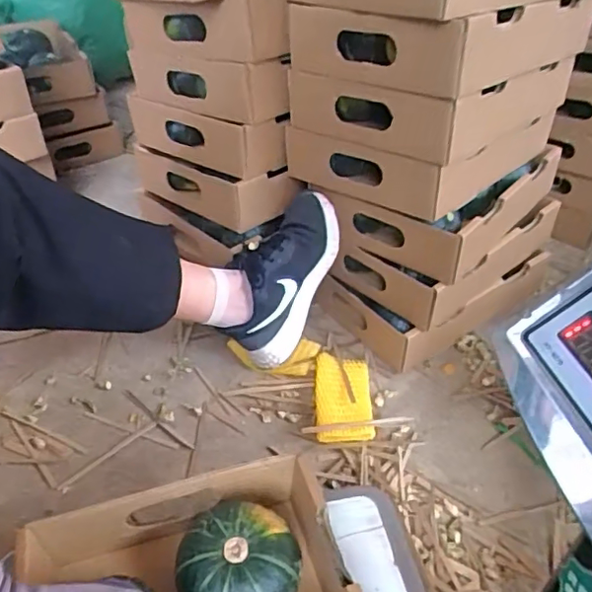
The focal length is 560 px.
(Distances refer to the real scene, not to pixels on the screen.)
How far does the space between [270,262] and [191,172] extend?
6.60 inches

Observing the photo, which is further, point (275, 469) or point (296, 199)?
point (296, 199)

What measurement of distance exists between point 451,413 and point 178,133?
502 millimetres

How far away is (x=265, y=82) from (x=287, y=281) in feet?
0.781

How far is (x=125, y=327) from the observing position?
58.5 centimetres

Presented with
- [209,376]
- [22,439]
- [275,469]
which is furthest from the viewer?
[209,376]

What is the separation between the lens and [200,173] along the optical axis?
28.53 inches

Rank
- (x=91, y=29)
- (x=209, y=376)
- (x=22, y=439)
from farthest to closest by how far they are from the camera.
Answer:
(x=91, y=29) > (x=209, y=376) > (x=22, y=439)

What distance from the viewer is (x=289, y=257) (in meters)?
0.702

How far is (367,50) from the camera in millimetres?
594

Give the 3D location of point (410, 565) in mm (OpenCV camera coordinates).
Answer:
(97, 229, 473)

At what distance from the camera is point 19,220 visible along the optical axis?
0.444 metres

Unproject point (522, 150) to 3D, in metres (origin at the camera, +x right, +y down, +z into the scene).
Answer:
(0.289, -0.186, 0.713)

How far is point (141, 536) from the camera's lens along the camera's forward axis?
461 mm

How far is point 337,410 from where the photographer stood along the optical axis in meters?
0.665

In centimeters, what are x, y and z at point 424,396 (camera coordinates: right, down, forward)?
(16.3, 12.7, 70.8)

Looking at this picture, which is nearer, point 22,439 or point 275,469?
point 275,469

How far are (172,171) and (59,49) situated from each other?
540 millimetres

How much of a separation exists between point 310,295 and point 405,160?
0.214 meters

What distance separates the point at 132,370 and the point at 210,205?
238mm

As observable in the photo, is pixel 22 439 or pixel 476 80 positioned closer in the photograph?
pixel 476 80

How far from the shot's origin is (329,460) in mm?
631

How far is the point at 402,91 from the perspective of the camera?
0.564 m
